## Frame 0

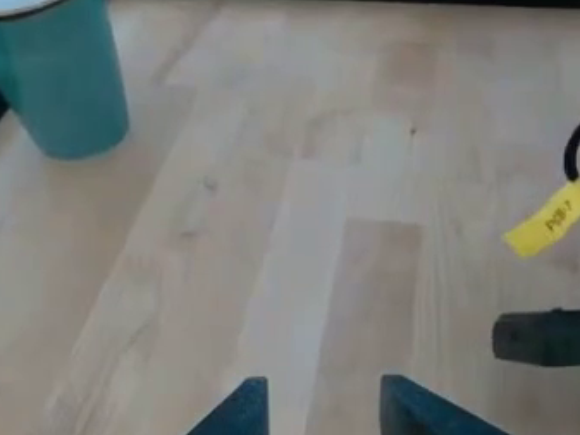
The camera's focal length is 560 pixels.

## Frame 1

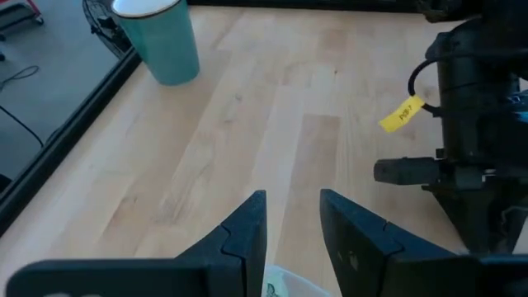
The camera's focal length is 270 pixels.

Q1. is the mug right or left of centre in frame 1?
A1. left

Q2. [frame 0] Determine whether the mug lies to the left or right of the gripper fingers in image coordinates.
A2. left

